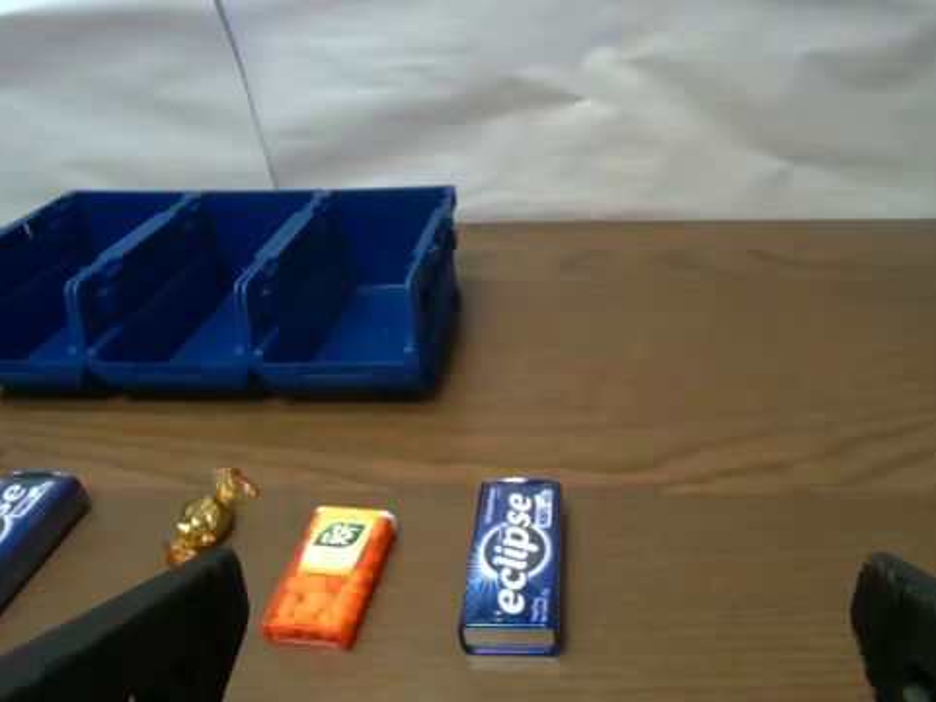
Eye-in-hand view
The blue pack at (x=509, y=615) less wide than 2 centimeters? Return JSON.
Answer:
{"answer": false}
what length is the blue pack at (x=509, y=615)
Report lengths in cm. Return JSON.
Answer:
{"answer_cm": 7.7}
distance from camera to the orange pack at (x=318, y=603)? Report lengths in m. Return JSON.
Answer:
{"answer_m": 0.264}
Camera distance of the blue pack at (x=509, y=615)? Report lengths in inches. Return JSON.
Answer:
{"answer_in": 9.8}
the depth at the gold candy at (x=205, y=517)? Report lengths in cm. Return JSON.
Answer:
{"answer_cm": 30.8}
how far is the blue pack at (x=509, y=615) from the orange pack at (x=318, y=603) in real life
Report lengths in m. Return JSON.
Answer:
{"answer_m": 0.082}
